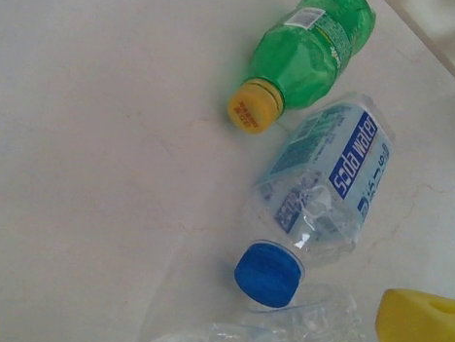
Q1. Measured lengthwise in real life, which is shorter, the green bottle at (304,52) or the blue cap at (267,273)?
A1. the blue cap

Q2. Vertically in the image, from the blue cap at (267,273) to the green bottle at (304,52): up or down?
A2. up

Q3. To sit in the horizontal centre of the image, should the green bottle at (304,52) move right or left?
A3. left

